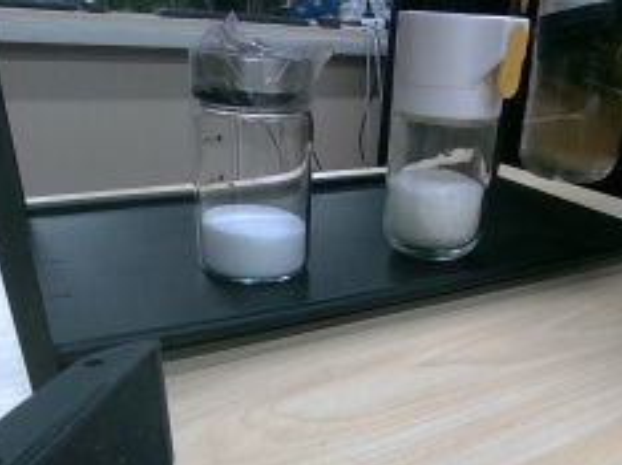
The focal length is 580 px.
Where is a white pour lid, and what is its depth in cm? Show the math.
Pixel: (458, 49)
Edge pixels: (396, 63), (518, 69)
Size in pixels = sqrt((518 - 396)^2 + (69 - 63)^2) = 122 px
Actual size ≈ 6.1 cm
Distance = focal length * actual size / size in pixels = 580 * 6.1 / 122 = 29.0 cm
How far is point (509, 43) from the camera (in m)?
0.273
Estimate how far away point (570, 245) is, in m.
0.380
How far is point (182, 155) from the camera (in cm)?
158.6
